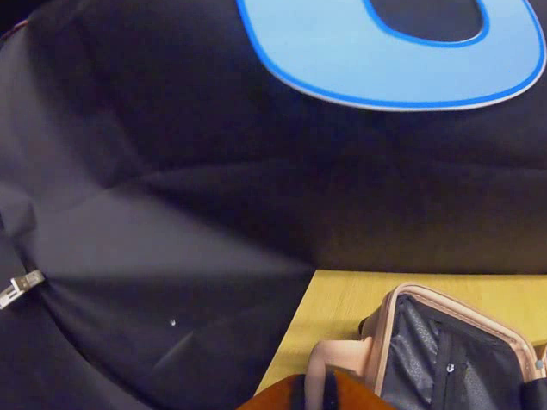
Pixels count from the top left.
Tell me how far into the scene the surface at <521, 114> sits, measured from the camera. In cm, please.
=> About 17.5 centimetres.
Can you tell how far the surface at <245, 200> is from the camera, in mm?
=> About 363 millimetres.
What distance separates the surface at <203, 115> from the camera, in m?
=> About 0.291 metres.
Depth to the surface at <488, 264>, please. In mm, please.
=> About 313 millimetres.
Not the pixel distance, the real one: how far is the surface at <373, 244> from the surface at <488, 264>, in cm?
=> About 19.2 centimetres.
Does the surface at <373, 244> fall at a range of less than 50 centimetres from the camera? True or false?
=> True.
